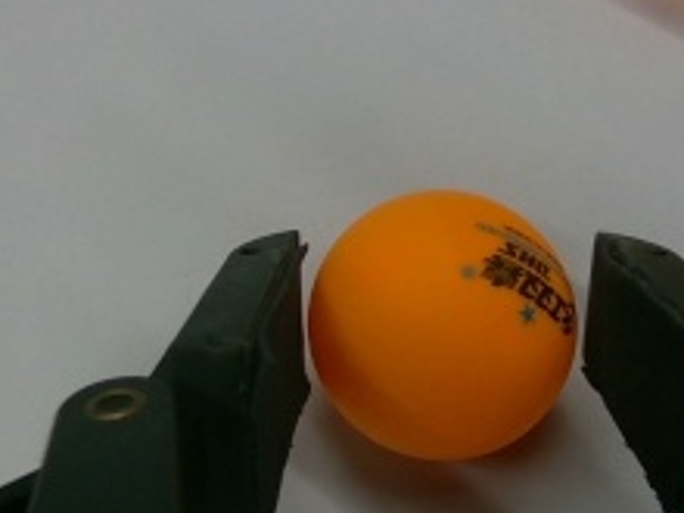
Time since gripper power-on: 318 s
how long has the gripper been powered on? It's been powered on for 318 s.
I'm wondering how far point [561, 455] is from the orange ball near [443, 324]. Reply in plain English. Looks like 47 millimetres.
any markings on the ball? Yes, it has dark printed logo lettering with small star marks near its upper right.
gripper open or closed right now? It's open, with the jaws apart on either side of the ball.
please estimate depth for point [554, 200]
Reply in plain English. Estimated at 131 millimetres.
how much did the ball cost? Can't tell from the photo.
